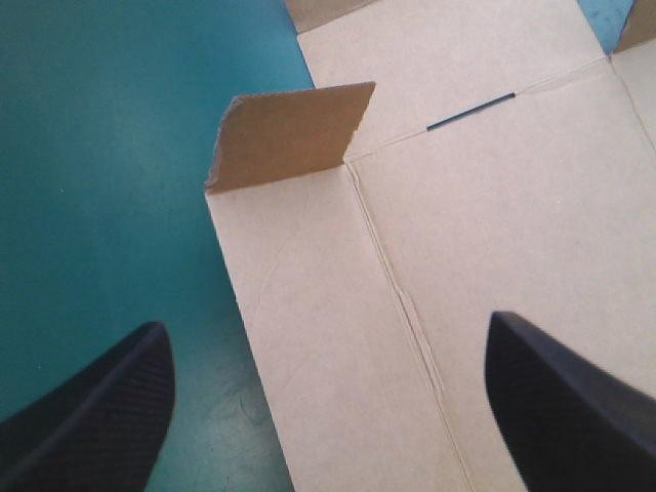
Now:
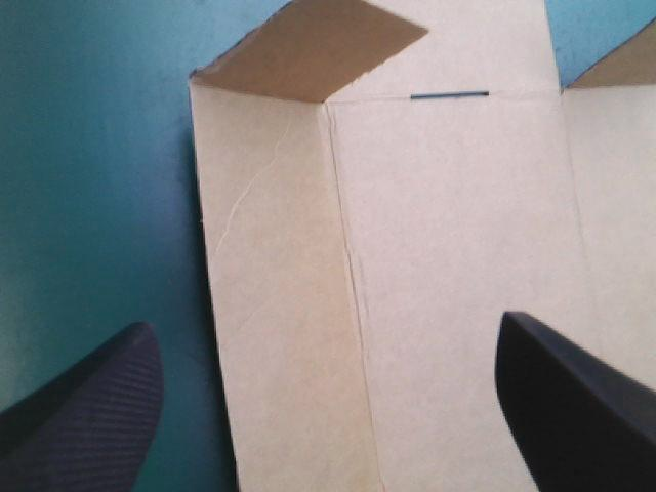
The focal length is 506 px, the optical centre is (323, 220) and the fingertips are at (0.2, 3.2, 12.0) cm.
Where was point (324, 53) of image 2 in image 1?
[295, 135]
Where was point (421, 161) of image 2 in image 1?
[454, 186]
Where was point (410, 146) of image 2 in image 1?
[438, 175]
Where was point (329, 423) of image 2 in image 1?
[400, 463]
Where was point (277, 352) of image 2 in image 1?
[329, 400]
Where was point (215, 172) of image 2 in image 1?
[241, 258]
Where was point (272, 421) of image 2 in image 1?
[332, 464]
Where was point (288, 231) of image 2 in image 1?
[325, 288]
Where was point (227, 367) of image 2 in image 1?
[278, 420]
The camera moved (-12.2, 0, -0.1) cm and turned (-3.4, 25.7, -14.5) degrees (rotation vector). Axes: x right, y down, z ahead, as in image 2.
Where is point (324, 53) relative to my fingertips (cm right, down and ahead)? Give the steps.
In image 1: (295, 135)
Lens distortion: small
Corrected for the turn = (295, 135) rotated by (3.4, -25.7, 14.5) degrees = (76, 54)
Disparity in x = 76 - 324 = -248 px
Pixels from centre = 76 - 323 = -247 px
Depth = (focal length * move right - pixels from centre * move ahead) / disparity = (506 * (-12.2) - (-247) * (-0.1)) / (-248) = (-6173.2 - 24.7) / (-248) = -6197.9 / (-248) = 25.0 cm
Right of the camera = (x - centre x) * depth / focal length = (324 - 323) * 25.0 / 506 = 0.0 cm
Down from the camera = (y - centre y) * depth / focal length = (53 - 220) * 25.0 / 506 = -8.3 cm
Offset = (right, down, depth) - fingertips = (0.0, -8.3, 25.0) - (0.2, 3.2, 12.0) = (-0.2, -11.5, 13.0) cm
Between the fingers? no
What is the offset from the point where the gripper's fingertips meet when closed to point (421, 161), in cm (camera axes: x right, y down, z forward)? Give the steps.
In image 1: (454, 186)
Lens distortion: small
Corrected for the turn = (454, 186) rotated by (3.4, -25.7, 14.5) degrees = (234, 161)
Disparity in x = 234 - 421 = -187 px
Pixels from centre = 234 - 323 = -89 px
Depth = (focal length * move right - pixels from centre * move ahead) / disparity = (506 * (-12.2) - (-89) * (-0.1)) / (-187) = (-6173.2 - 8.9) / (-187) = -6182.1 / (-187) = 33.1 cm
Right of the camera = (x - centre x) * depth / focal length = (421 - 323) * 33.1 / 506 = 6.4 cm
Down from the camera = (y - centre y) * depth / focal length = (161 - 220) * 33.1 / 506 = -3.9 cm
Offset = (right, down, depth) - fingertips = (6.4, -3.9, 33.1) - (0.2, 3.2, 12.0) = (6.2, -7.1, 21.1) cm
Between the fingers? no
